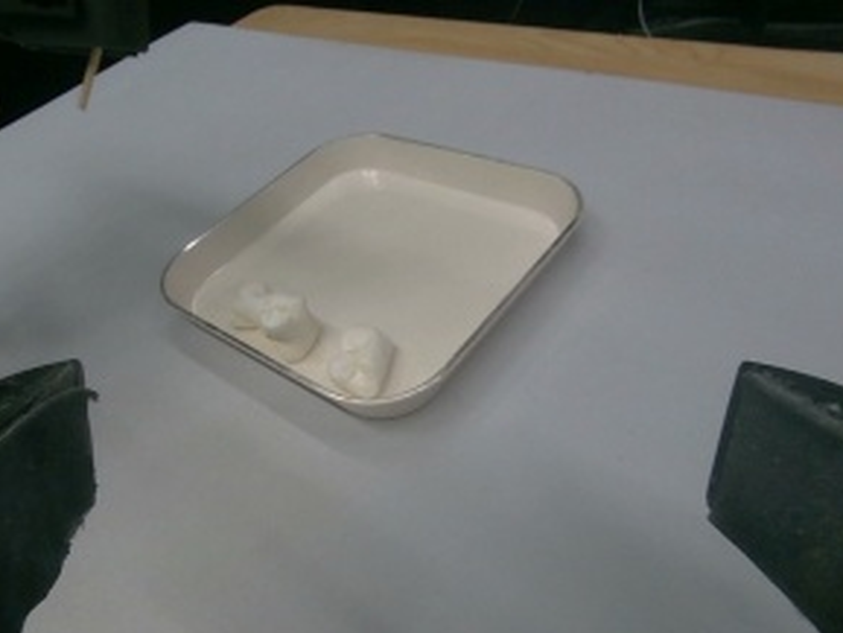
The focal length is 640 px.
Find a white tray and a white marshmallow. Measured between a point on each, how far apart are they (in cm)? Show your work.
White tray: at (401, 228), depth ≈ 30.8 cm
White marshmallow: at (360, 366), depth ≈ 23.7 cm
Difference in the image plane ≈ 6.9 cm
Depth difference = 30.8 - 23.7 = 7.1 cm
Distance = √(difference in the image plane² + depth difference²) = √(6.9² + 7.1²) = 9.9 cm
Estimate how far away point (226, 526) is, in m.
0.216
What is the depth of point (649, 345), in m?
0.230
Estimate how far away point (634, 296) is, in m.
0.248
